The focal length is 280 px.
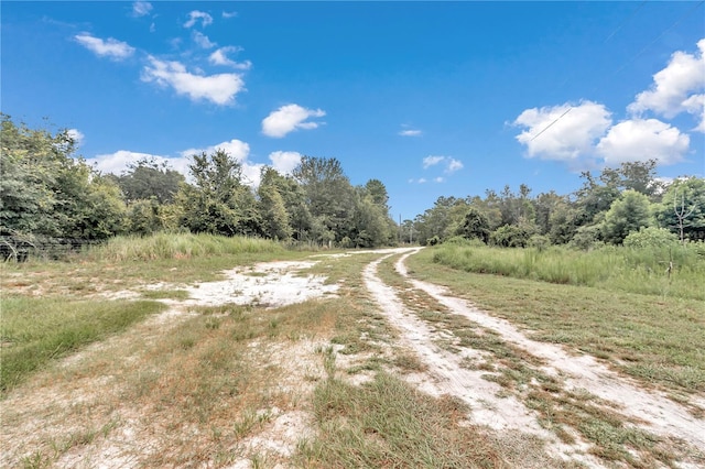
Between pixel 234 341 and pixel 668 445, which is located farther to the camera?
pixel 234 341

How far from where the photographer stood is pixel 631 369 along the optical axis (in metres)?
2.84

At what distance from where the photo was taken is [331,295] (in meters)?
6.52

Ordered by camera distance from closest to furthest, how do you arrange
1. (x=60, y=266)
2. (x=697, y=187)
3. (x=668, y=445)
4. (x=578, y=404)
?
1. (x=668, y=445)
2. (x=578, y=404)
3. (x=60, y=266)
4. (x=697, y=187)

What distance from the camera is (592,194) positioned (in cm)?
2319

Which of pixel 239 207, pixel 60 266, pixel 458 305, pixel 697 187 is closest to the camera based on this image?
pixel 458 305

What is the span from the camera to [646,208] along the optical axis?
1396 centimetres

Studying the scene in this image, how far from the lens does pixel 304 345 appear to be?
3.52m

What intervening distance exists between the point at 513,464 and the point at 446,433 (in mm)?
398

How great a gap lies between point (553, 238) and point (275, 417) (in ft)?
101

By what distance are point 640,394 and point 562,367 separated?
0.60m

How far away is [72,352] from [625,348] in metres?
6.59

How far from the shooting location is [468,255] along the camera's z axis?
13703 millimetres

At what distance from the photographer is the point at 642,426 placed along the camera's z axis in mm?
1985

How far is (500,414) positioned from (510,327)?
2.56m

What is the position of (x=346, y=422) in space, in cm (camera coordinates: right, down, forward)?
(-4, 135, 199)

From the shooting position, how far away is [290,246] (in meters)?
25.1

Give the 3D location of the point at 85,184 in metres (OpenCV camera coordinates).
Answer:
(-14.32, -2.69, 14.81)

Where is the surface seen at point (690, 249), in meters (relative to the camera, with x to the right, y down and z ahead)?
(9.79, 0.43, 8.02)

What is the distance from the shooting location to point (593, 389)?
2502 millimetres

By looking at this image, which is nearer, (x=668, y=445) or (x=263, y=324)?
(x=668, y=445)

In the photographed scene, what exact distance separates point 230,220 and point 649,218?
23.9 m

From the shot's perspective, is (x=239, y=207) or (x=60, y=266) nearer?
(x=60, y=266)
